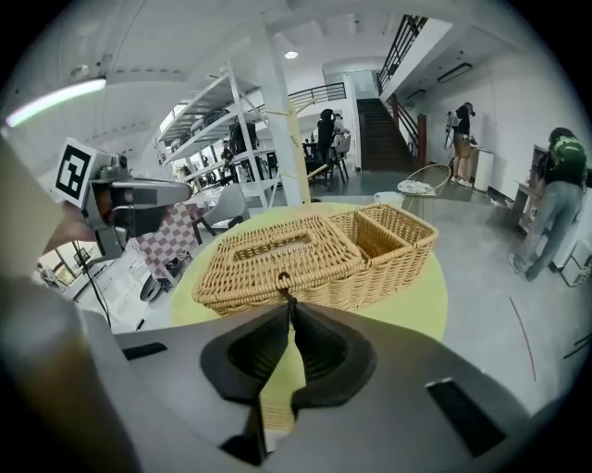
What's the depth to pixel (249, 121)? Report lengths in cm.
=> About 143.7 cm.
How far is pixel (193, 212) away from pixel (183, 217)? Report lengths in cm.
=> roughly 207.4 cm
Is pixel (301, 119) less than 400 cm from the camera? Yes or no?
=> no
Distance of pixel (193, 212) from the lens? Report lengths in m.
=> 2.937 m or so.
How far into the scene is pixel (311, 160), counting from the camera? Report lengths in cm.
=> Approximately 186.8 cm.
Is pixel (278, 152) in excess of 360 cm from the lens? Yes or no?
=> no
